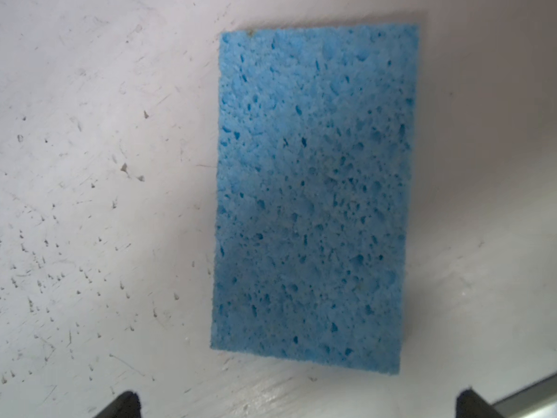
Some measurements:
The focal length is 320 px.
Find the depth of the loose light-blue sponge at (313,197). 4.7 inches
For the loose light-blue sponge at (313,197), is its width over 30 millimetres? yes
